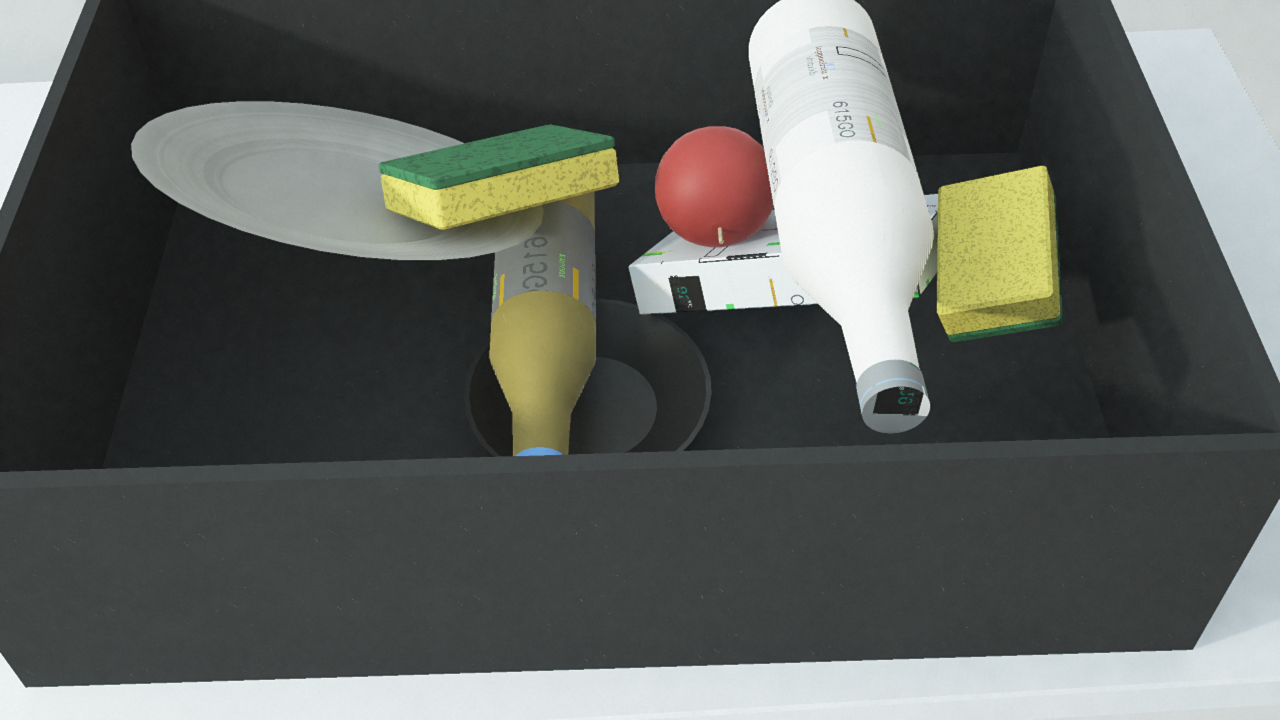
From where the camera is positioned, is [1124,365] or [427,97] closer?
[1124,365]

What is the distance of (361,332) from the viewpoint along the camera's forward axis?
2.826ft

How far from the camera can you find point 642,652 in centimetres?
69.6

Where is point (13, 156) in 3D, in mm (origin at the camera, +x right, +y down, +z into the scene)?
(-447, -145, 982)

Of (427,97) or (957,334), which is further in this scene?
(427,97)

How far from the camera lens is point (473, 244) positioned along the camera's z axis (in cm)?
73.6

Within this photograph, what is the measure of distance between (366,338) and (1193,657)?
19.95 inches

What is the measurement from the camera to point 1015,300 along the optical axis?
712 mm

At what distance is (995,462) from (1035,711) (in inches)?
7.63

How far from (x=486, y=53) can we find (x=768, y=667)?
43.3 cm

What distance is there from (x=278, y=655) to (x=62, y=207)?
0.273m

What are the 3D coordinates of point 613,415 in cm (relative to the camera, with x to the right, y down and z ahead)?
(-1.6, 3.3, 81.0)

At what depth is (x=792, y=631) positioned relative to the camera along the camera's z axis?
685mm

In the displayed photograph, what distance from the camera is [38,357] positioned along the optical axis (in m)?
0.712

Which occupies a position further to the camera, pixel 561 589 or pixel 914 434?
pixel 914 434

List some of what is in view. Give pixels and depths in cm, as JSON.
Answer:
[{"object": "sponge", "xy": [498, 175], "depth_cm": 73.1}]

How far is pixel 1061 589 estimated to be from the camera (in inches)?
26.09

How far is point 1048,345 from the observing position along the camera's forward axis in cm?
84.7
